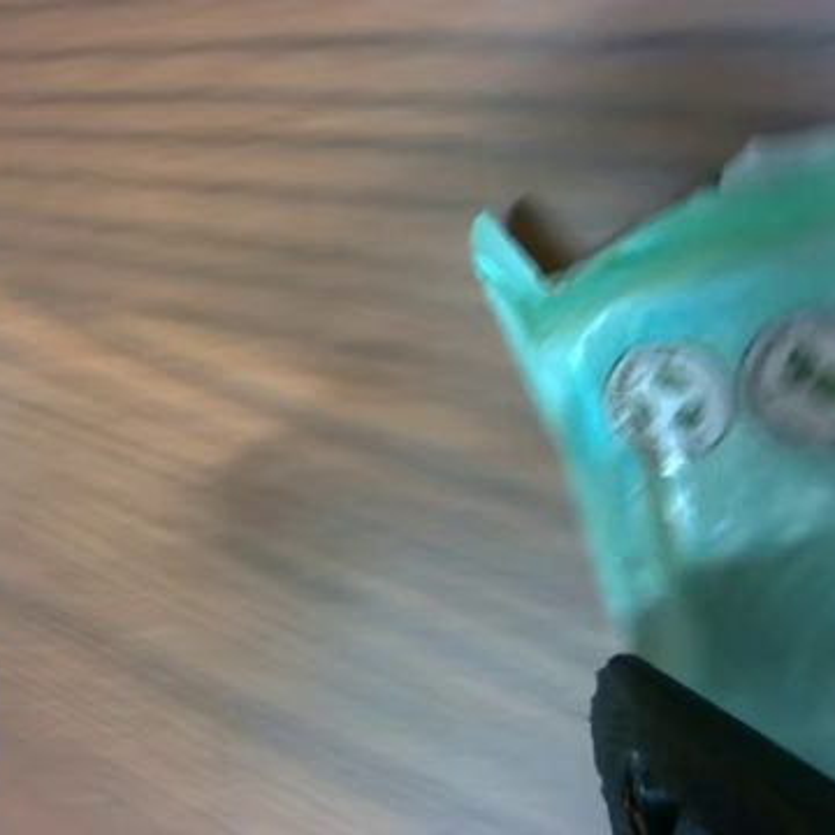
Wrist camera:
Which side of the image centre is crowded by the teal packet at pixel 787,360, left or right?
[1] right [2] left
1
If this photo were mirrored side-to-side, on which side of centre would the teal packet at pixel 787,360 be: right or left?
[1] left [2] right
1
